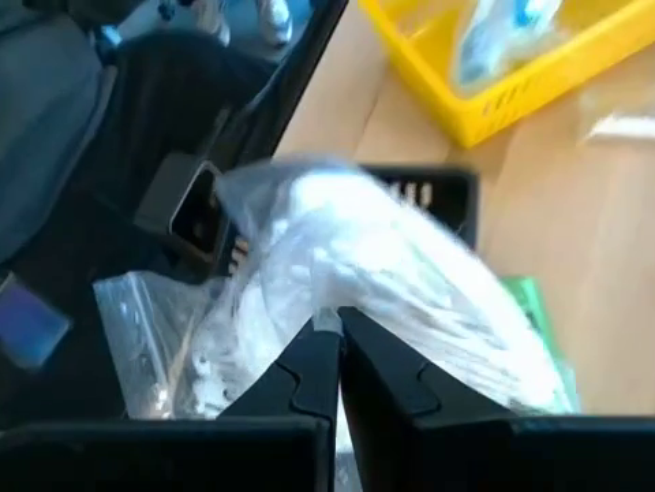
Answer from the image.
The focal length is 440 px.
The range from the camera to the surface at [438, 23] is 0.28 m.
The distance from the camera to the surface at [232, 141] is 0.25 m.
Along the camera's viewing axis, the surface at [205, 346] is 0.16 m out.
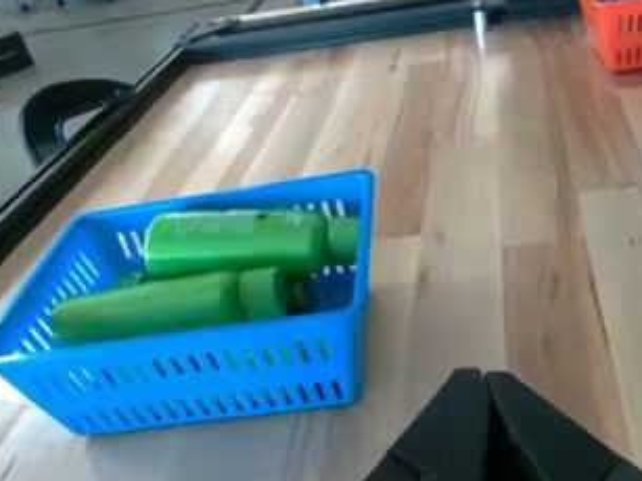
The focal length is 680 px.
The range from the camera to the surface at [279, 1] is 4.58 m.
The distance from the camera to the surface at [603, 333] is 0.28 m.
Along the camera's viewing axis, the surface at [289, 90] is 0.65 m out.
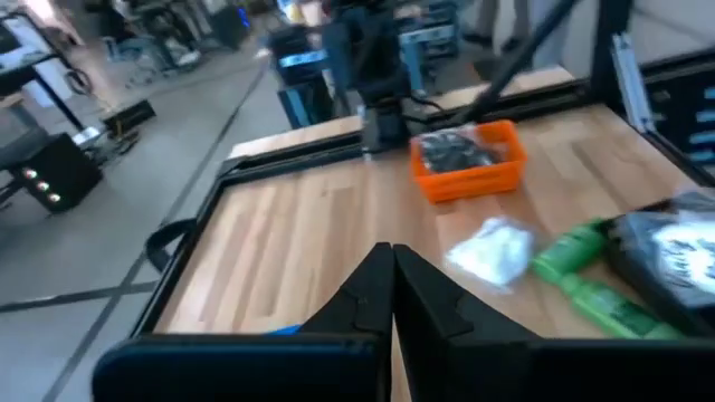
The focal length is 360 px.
The range from the camera to the surface at [664, 236] is 0.33 m.
The distance from the camera to the surface at [125, 318] is 1.82 m.
Along the camera's viewing axis, the surface at [333, 172] is 0.70 m out.
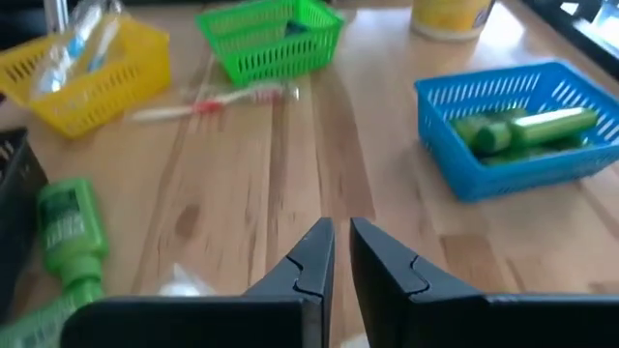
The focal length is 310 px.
The range from the camera to the surface at [342, 130] is 0.32 m.
The distance from the camera to the surface at [407, 63] is 0.40 m.
Along the camera's viewing axis, the surface at [405, 40] is 0.44 m out.
